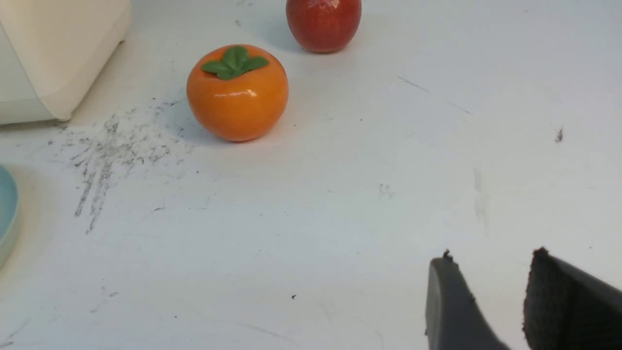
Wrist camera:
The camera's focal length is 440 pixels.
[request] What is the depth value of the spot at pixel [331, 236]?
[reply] 0.288m
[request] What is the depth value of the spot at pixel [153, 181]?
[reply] 0.342m
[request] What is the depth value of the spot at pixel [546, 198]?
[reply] 0.301m
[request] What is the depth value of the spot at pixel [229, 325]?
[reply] 0.244m
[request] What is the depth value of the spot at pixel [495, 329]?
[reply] 0.232m
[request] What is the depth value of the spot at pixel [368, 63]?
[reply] 0.463m
